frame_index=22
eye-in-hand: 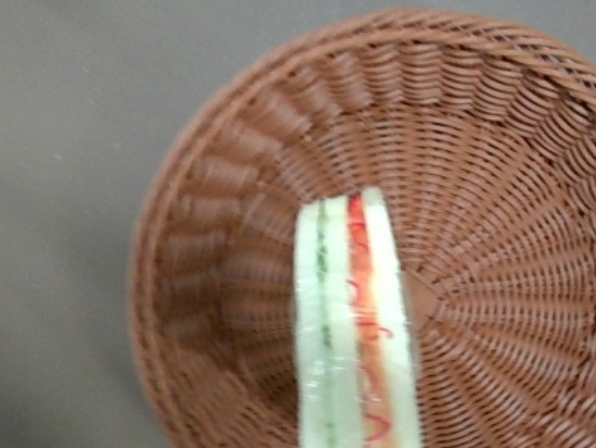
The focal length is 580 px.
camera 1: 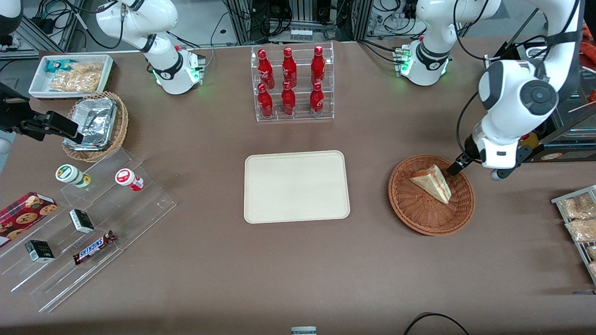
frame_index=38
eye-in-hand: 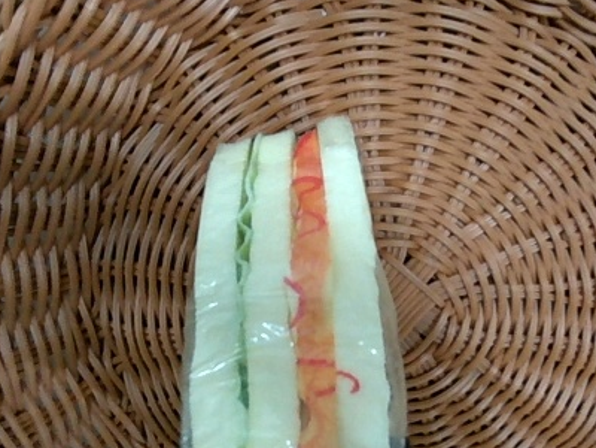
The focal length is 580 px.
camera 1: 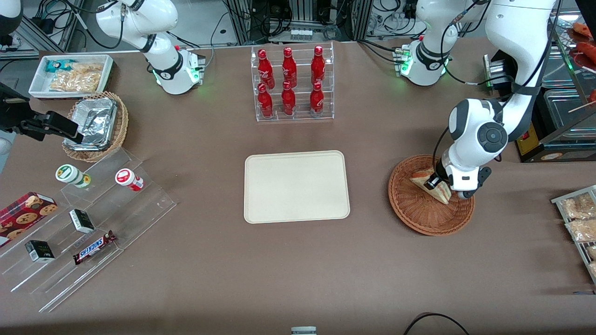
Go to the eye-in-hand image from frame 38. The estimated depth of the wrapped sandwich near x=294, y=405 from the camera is 0.136 meters.
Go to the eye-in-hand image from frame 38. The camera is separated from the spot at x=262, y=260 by 0.157 meters.
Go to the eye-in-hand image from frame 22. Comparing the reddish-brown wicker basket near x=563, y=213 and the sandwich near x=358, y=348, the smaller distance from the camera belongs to the sandwich.
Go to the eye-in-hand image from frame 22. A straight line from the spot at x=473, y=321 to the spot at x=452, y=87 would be 0.131 meters long.
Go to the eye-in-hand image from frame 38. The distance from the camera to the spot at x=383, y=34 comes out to 0.198 meters.
